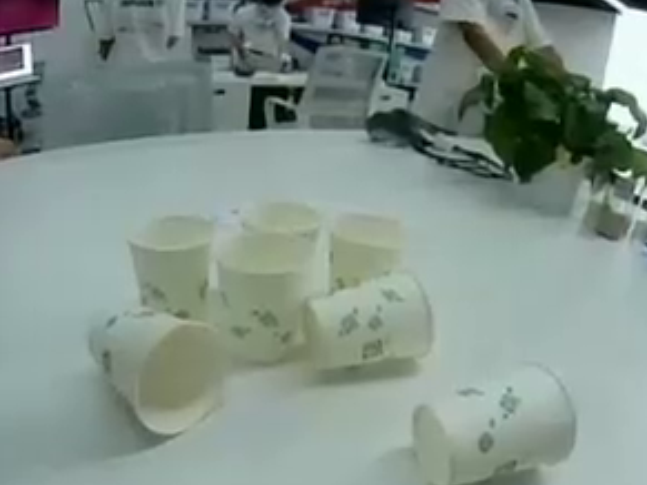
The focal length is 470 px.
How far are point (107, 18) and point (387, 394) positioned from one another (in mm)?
2442

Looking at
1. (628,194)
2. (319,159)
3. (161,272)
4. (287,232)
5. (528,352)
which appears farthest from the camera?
(319,159)

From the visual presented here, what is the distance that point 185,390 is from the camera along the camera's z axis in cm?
28.2

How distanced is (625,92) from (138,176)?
90.2 centimetres

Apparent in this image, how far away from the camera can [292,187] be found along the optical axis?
754 mm

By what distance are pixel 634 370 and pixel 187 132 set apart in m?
1.066

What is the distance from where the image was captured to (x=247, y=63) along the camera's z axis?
3884 mm

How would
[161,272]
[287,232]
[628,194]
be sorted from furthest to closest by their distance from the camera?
[628,194] → [287,232] → [161,272]

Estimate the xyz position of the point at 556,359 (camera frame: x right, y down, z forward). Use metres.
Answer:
(0.218, 0.102, 0.390)

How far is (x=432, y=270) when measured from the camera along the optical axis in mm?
530

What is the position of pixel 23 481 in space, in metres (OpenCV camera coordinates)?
(-0.187, 0.134, 0.216)

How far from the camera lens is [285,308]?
33.1 centimetres

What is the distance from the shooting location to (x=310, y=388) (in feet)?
1.077

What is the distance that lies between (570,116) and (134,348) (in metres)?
0.780

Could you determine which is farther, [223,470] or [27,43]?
[27,43]

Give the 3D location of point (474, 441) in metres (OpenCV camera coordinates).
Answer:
(0.083, 0.106, 0.229)

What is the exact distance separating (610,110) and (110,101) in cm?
108.2

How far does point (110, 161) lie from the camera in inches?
33.81

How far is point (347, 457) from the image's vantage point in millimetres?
271

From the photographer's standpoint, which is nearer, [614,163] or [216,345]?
[216,345]

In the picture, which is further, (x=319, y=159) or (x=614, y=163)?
(x=319, y=159)

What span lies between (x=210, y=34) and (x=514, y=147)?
5027 millimetres

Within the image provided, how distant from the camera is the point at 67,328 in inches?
14.32
